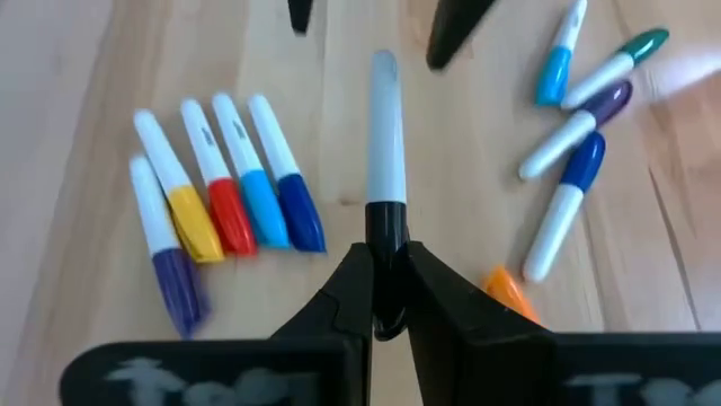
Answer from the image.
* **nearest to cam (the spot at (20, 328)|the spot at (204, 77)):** the spot at (20, 328)
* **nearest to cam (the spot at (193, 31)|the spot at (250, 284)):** the spot at (250, 284)
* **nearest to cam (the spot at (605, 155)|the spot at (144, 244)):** the spot at (144, 244)
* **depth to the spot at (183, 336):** 145mm
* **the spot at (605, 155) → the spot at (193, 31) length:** 238mm
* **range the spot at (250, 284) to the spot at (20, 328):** 93mm
